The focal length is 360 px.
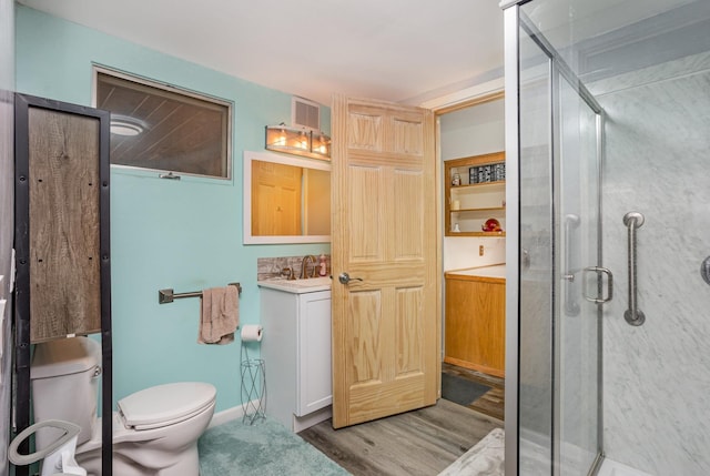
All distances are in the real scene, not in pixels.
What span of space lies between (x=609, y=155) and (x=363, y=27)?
143cm

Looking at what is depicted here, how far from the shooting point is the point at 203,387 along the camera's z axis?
6.04 feet

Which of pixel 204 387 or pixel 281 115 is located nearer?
pixel 204 387

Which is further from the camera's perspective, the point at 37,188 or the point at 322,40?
the point at 322,40

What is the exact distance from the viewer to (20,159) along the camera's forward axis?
3.79 ft

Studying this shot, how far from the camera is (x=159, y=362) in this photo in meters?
2.07

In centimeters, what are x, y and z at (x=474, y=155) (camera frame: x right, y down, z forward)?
(118, -82, 354)

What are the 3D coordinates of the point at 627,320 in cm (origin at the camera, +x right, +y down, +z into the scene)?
(140, 42, 183)

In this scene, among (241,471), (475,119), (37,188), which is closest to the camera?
(37,188)

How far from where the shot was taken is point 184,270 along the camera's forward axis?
2158mm

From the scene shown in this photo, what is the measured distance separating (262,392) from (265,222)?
1.18 metres

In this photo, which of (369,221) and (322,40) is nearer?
(322,40)

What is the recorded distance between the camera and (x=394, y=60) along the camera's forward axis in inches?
87.0

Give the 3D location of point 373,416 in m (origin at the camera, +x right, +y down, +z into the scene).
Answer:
(0.12, 1.17, 2.34)

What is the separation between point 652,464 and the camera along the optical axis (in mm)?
1775

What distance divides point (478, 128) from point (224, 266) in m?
2.71

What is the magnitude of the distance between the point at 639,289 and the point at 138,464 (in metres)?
2.56

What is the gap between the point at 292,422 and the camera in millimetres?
2219

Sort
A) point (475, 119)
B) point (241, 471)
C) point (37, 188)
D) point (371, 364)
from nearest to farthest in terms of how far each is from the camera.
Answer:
point (37, 188) < point (241, 471) < point (371, 364) < point (475, 119)

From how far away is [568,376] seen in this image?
1.45 m

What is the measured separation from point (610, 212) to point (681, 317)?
0.58 meters

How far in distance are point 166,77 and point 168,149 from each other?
1.39ft

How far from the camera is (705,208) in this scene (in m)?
1.61
